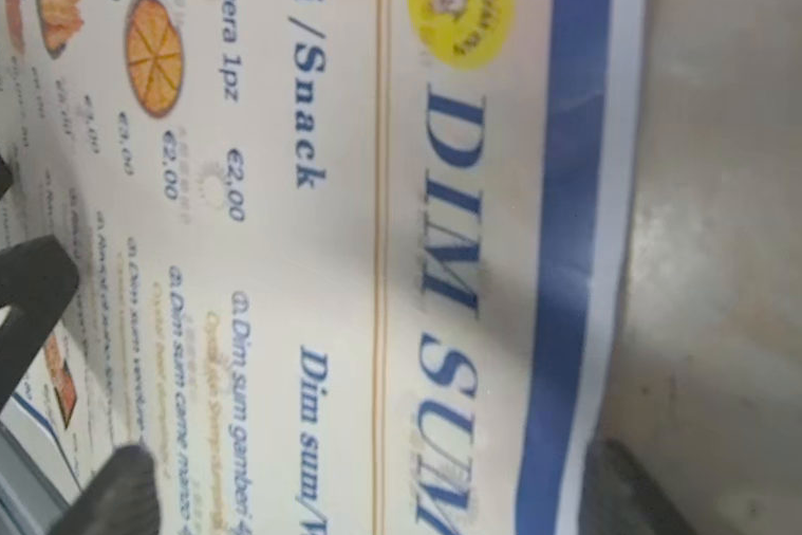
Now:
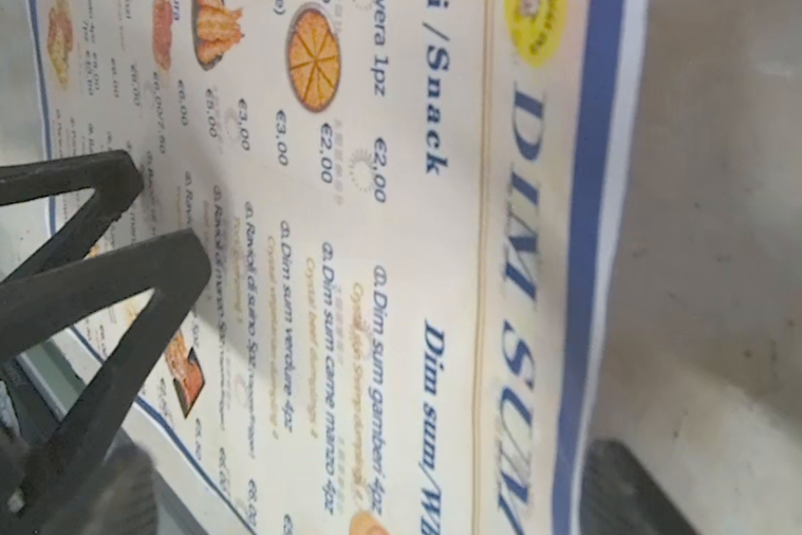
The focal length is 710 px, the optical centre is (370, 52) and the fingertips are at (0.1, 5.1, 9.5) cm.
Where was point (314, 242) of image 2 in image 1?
[160, 265]
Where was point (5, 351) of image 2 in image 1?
out of view
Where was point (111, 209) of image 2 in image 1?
out of view
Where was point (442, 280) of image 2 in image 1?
[322, 302]
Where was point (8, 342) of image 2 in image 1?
out of view
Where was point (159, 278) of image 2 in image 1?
[12, 295]
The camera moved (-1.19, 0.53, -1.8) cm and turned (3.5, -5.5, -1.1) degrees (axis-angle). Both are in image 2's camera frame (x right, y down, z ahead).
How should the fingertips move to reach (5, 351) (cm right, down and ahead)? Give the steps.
Same point in image 1: out of view, so can't triangulate
Depth: about 15.2 cm
Right of the camera: about -7.8 cm
Down from the camera: about 5.9 cm
From the fingertips = (right, down, depth) - fingertips = (-7.8, 5.9, 15.2) - (0.1, 5.1, 9.5) = (-7.9, 0.8, 5.7) cm
Is that point where the fingertips would close? no
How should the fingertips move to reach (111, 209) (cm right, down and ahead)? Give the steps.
Same point in image 1: out of view, so can't triangulate
Depth: about 23.2 cm
Right of the camera: about -8.5 cm
Down from the camera: about 4.8 cm
From the fingertips = (right, down, depth) - fingertips = (-8.5, 4.8, 23.2) - (0.1, 5.1, 9.5) = (-8.6, -0.3, 13.7) cm
Is that point where the fingertips would close? no
